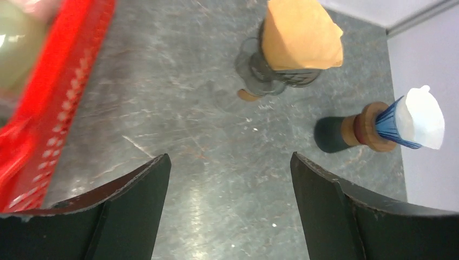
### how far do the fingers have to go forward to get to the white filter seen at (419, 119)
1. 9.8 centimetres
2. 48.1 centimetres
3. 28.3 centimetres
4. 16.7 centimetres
4

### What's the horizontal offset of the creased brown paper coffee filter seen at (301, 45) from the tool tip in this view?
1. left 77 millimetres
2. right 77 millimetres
2

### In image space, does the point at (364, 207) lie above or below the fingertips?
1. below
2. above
1

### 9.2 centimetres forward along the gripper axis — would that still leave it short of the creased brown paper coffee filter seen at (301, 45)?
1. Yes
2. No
1

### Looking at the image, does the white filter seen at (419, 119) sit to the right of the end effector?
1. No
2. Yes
2

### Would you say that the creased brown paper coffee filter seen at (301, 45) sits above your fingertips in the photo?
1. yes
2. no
1

